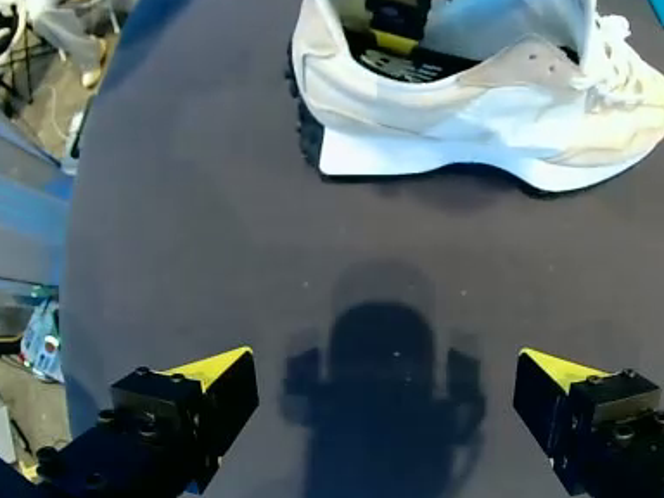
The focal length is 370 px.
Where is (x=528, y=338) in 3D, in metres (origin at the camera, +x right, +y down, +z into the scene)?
(0.131, 0.063, 0.217)

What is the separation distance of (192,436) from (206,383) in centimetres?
1.6

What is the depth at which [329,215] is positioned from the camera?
0.821ft

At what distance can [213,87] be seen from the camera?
28.4 cm

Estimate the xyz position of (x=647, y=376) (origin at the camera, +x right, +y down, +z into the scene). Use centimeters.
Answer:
(24.1, 10.9, 19.3)

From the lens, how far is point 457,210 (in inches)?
9.33

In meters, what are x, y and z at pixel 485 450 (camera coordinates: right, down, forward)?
(0.100, 0.144, 0.210)

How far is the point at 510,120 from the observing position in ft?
0.547

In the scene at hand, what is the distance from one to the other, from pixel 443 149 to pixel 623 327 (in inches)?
7.60

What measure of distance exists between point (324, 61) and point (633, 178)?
257mm

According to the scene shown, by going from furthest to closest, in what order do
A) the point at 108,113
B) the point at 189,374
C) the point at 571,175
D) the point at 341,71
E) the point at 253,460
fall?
the point at 108,113 > the point at 253,460 > the point at 571,175 > the point at 341,71 > the point at 189,374

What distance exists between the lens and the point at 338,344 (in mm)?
237

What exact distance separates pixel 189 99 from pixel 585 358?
382 millimetres

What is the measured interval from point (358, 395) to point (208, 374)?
6.40 inches

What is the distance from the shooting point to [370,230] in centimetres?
24.4

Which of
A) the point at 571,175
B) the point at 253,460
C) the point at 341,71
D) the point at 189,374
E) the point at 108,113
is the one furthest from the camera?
the point at 108,113

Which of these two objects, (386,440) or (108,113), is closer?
(386,440)

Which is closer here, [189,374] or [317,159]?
[189,374]

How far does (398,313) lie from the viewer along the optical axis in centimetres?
23.4

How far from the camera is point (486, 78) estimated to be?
0.148 m

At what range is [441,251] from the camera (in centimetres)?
23.5

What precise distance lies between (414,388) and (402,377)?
1.1 cm

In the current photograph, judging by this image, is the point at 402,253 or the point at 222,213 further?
the point at 222,213
